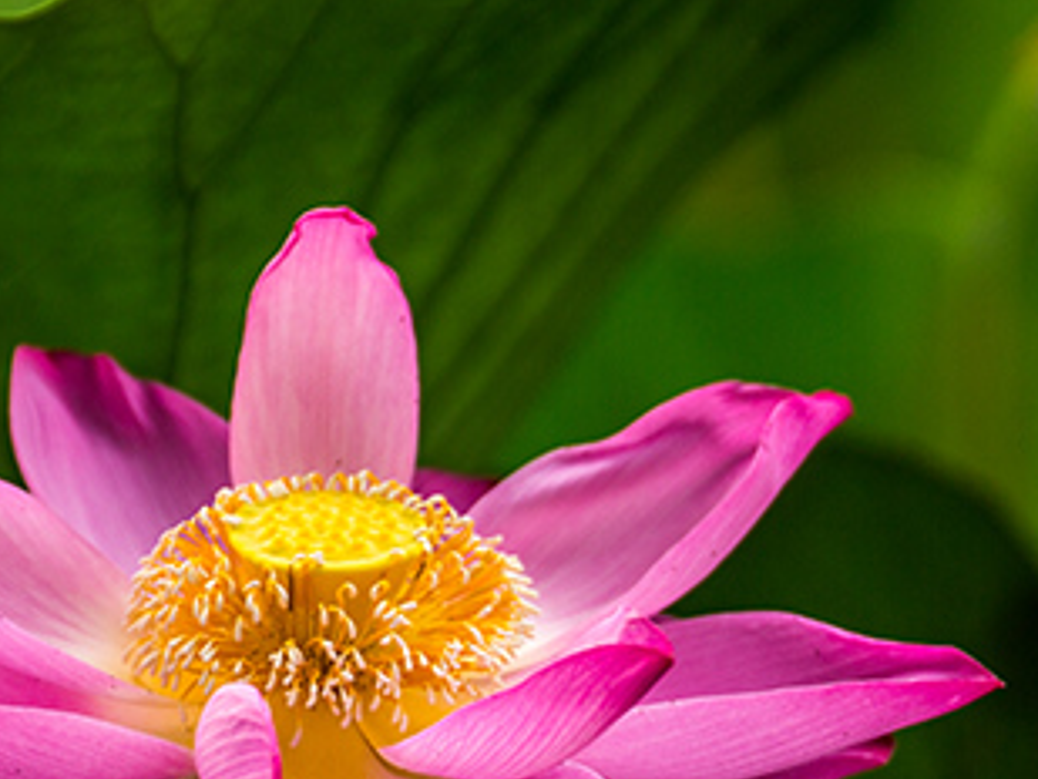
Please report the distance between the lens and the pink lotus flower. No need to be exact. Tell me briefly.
52 cm from the camera.
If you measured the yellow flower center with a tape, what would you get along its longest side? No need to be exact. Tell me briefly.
Looks like 7 cm.
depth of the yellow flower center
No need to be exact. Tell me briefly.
Roughly 52 cm from the viewpoint.
